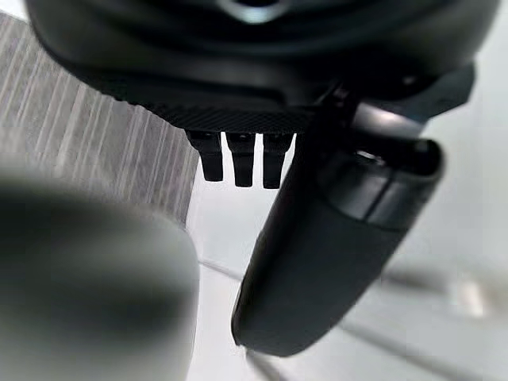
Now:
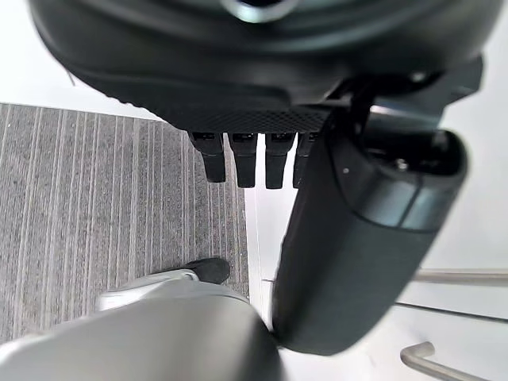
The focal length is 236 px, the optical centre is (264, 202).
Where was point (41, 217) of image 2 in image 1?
out of view
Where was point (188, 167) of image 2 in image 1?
[141, 117]
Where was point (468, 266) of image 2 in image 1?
hidden
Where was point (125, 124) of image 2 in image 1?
hidden
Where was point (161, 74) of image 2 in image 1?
on the gripper
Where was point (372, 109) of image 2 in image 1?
moved
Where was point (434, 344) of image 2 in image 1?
hidden
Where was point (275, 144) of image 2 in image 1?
on the gripper
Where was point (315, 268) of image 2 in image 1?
on the gripper
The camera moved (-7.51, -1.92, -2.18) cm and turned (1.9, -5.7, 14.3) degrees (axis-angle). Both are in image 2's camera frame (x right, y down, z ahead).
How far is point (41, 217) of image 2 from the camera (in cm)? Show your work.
Match in image 1: out of view, so can't triangulate
Depth by eye: about 50.3 cm
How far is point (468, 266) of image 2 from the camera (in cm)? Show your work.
Match in image 1: hidden, so can't triangulate
Depth by eye: about 15.1 cm
